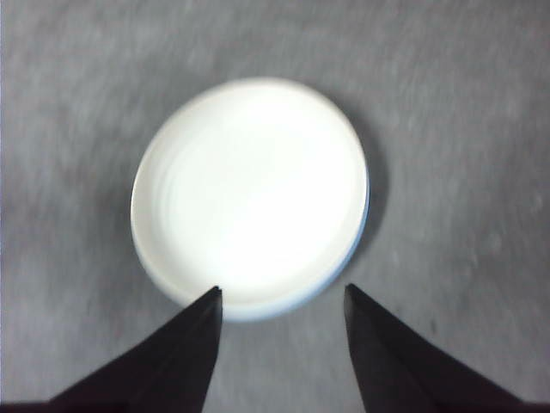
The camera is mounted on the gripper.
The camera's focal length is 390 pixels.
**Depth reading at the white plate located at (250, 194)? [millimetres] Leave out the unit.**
342

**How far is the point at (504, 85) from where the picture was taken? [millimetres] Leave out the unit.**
307

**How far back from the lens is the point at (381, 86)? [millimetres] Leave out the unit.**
343

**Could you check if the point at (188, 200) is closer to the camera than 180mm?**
No.

